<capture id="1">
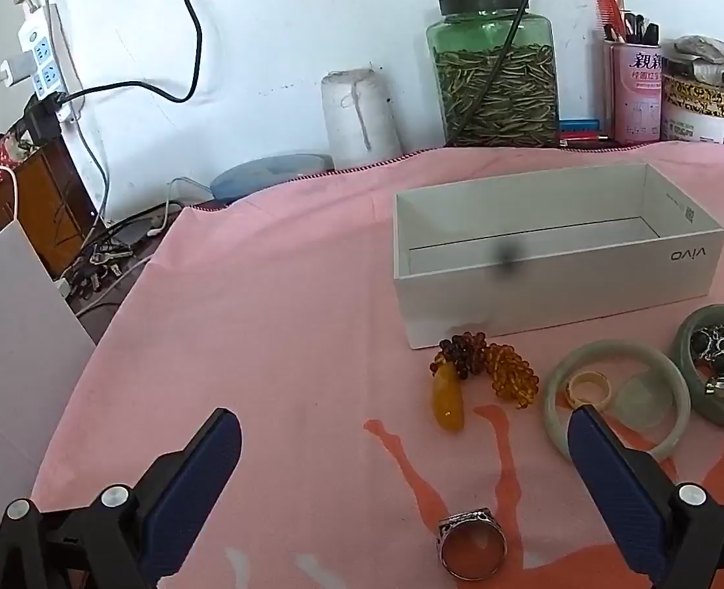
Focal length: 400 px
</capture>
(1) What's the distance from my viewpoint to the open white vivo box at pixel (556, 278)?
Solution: 176 mm
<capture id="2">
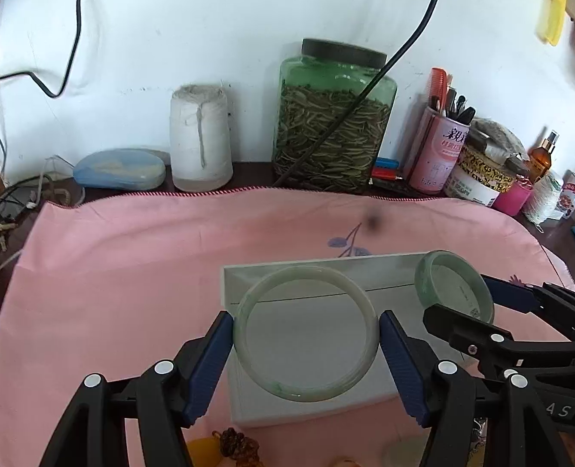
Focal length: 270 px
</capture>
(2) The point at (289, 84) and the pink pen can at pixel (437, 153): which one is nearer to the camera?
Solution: the point at (289, 84)
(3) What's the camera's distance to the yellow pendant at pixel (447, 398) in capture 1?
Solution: 168 mm
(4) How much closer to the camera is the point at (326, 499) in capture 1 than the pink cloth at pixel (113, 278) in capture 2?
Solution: 41 mm
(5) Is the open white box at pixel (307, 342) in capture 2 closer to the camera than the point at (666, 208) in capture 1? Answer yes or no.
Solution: yes
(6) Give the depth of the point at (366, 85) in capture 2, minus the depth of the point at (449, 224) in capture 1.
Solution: -58 mm
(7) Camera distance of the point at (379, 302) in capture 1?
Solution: 247 mm
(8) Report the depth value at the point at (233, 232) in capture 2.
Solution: 232 mm
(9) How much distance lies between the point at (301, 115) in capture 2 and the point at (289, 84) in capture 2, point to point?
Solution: 35 mm
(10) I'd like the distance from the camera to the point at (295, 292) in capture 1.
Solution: 280 mm
